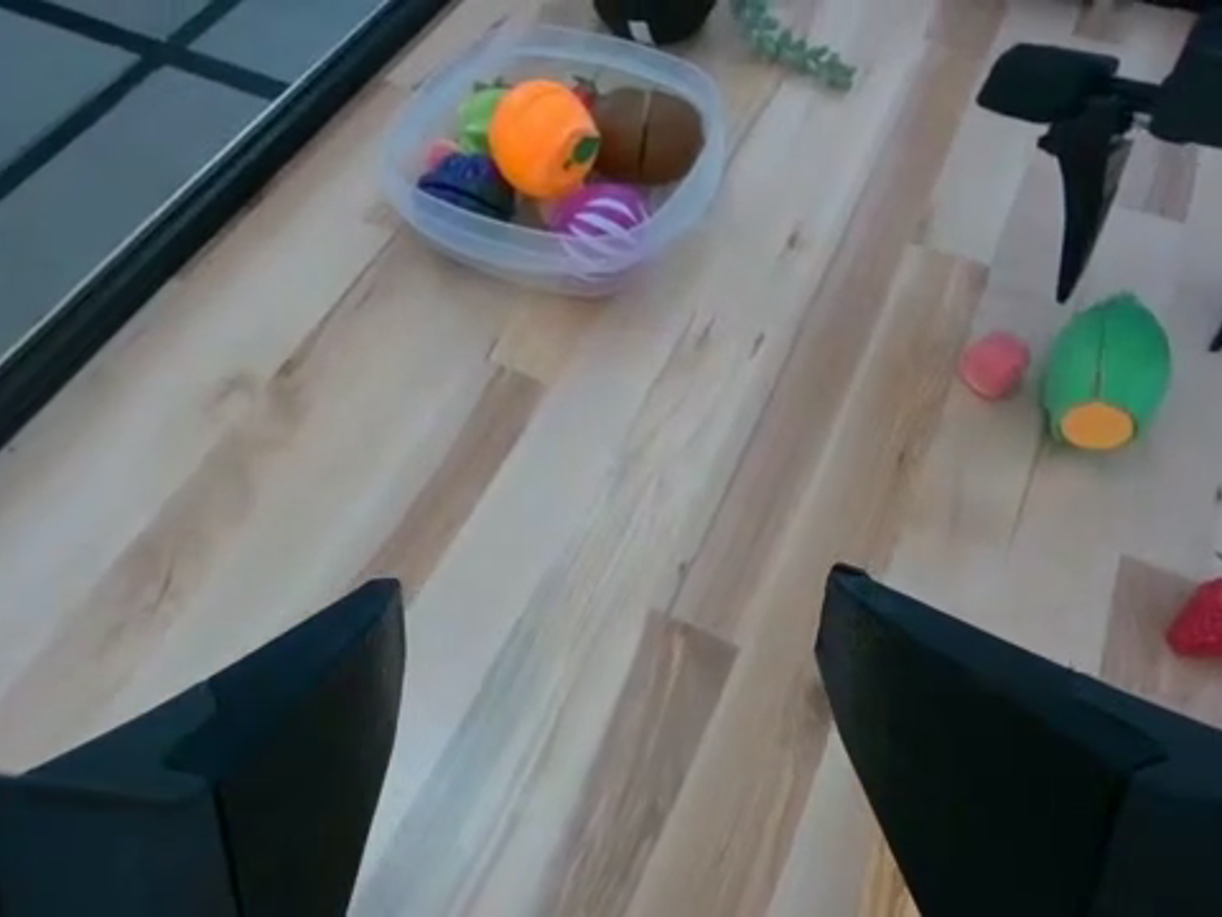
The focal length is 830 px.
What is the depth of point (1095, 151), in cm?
34.4
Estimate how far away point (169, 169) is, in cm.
179.3
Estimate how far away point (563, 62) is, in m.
0.491
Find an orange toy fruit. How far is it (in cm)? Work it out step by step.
Location: (540, 128)
Endpoints: (517, 85), (569, 190)
Size in pixels = sqrt((569 - 517)^2 + (190 - 85)^2) = 117 px
Real size ≈ 5.7 cm
Depth = focal length * real size / size in pixels = 830 * 5.7 / 117 = 40.4 cm
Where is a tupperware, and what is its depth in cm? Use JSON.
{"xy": [507, 250], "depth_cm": 40.7}
